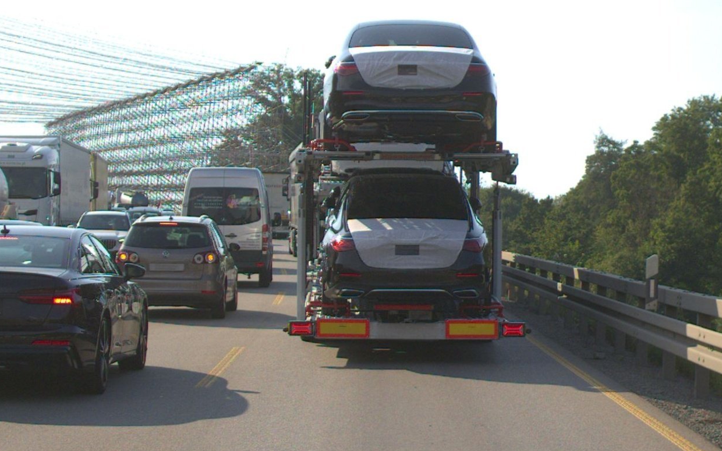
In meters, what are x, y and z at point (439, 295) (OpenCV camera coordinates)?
(0.82, 0.73, 20.79)

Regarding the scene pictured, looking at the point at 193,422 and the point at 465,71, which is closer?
the point at 193,422

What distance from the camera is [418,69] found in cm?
2081

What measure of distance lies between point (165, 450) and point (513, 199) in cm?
1175

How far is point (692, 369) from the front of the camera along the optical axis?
66.1ft

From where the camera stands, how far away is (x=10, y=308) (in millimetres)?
16061

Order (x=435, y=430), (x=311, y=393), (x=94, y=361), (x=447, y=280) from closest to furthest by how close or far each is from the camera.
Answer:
(x=435, y=430)
(x=94, y=361)
(x=311, y=393)
(x=447, y=280)

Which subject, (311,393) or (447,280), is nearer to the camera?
(311,393)

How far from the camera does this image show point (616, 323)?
26055 millimetres

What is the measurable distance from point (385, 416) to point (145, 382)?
3.66 m

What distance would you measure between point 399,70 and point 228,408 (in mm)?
5717

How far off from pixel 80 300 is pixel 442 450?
4068 mm

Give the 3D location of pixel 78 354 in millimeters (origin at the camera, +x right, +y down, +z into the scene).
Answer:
(-2265, 1031, 16109)

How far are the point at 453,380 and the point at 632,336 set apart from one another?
17.7 ft

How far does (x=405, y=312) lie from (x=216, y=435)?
8.43 metres

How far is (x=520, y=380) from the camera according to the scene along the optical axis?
1927cm

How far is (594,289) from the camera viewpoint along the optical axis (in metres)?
26.3

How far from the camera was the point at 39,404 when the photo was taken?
16.3m

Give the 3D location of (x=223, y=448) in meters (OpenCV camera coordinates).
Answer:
(-0.92, 1.49, 13.39)

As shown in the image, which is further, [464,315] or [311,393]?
[464,315]

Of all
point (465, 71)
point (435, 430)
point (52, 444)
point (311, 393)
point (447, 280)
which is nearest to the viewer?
point (52, 444)

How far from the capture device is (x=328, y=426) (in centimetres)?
1486

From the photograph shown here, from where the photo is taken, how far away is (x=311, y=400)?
671 inches
